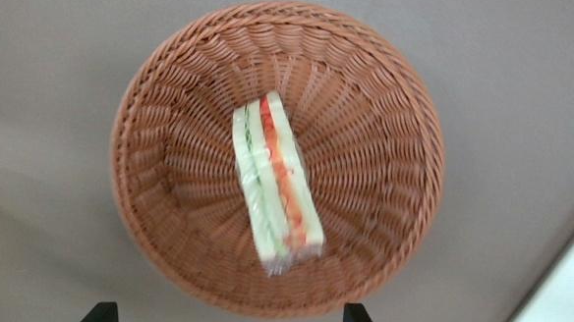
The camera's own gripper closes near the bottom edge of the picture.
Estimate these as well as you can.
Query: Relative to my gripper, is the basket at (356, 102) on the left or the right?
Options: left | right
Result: right
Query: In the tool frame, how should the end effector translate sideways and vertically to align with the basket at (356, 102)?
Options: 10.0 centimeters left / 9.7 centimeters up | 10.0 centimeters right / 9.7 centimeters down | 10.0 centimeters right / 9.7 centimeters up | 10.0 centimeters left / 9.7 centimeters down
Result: 10.0 centimeters right / 9.7 centimeters up
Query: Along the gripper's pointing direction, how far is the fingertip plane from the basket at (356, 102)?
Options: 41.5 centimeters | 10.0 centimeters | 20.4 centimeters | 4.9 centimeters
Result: 20.4 centimeters
